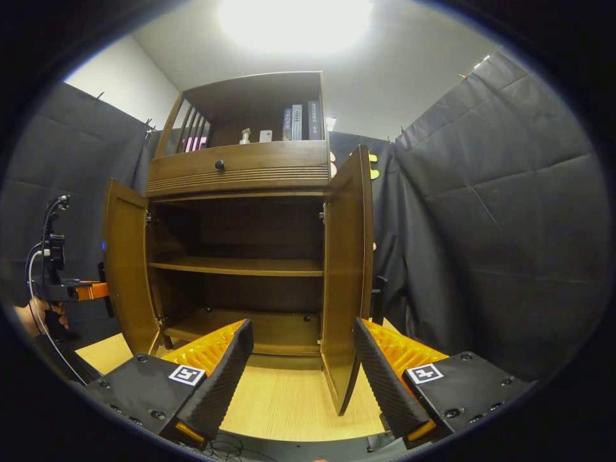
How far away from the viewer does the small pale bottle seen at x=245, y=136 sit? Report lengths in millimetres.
About 688 mm.

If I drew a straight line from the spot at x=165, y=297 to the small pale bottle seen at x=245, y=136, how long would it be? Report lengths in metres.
About 0.698 m.

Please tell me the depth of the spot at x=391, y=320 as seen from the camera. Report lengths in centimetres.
About 98.6 cm.

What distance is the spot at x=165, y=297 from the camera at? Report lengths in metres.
About 0.485 m.

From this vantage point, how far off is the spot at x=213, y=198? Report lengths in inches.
About 17.6 in.

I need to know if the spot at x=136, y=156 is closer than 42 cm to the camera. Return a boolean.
False

